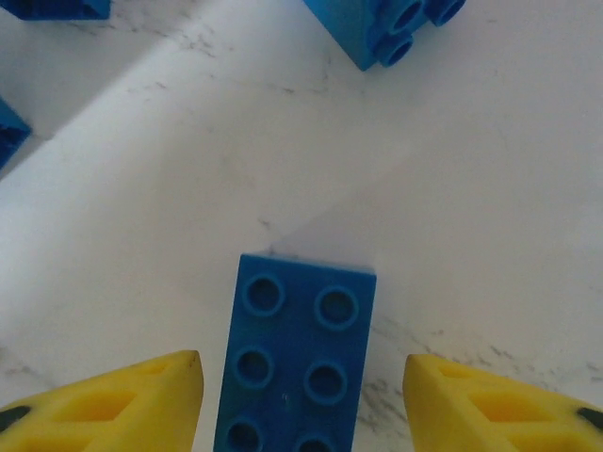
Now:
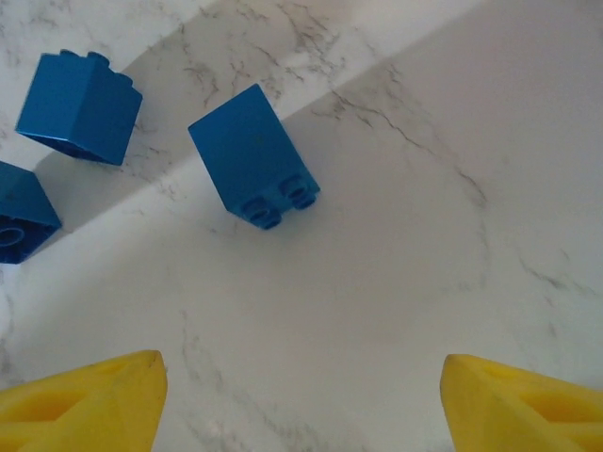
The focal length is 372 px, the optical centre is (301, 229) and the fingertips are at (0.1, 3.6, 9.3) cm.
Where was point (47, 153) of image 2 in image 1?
out of view
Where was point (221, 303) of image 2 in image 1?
[325, 196]
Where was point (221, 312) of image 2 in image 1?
[327, 208]
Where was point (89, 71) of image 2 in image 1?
out of view
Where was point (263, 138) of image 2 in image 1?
out of view
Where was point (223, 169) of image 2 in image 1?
out of view
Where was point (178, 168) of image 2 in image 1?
[209, 5]
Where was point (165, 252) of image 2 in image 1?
[215, 139]
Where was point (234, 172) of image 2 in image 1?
out of view
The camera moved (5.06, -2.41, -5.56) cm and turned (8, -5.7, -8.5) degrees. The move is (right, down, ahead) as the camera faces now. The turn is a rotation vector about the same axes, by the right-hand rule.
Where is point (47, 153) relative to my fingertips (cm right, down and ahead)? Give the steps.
In image 1: out of view, so can't triangulate
Estimated depth ≈ 19.6 cm
Right of the camera ≈ -13.5 cm
Down from the camera ≈ -4.1 cm
From the fingertips = (right, down, depth) − fingertips = (-13.5, -4.1, 19.6) − (0.1, 3.6, 9.3) = (-13.6, -7.7, 10.3) cm
Would closing now pinch that exact spot? no
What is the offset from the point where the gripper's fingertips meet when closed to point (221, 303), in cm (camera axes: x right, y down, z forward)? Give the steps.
In image 1: (325, 196)
Lens distortion: small
With the camera's turn undone = (325, 196) rotated by (-8, 5.7, 8.5) degrees = (363, 255)
Parallax in x = 363 − 221 = 142 px
Pixels from centre = 363 − 301 = 62 px
Depth = (focal length × move right − pixels from centre × move ahead) / parallax = (372 × 5.06 − 62 × (-5.56)) / 142 = (1882.32 − (-344.72)) / 142 = 2227.04 / 142 = 15.7 cm
Right of the camera = (x − centre x) × depth / focal length = (221 − 301) × 15.7 / 372 = -3.4 cm
Down from the camera = (y − centre y) × depth / focal length = (303 − 229) × 15.7 / 372 = 3.1 cm
From the fingertips = (right, down, depth) − fingertips = (-3.4, 3.1, 15.7) − (0.1, 3.6, 9.3) = (-3.5, -0.5, 6.4) cm
Would closing now pinch that exact spot? no
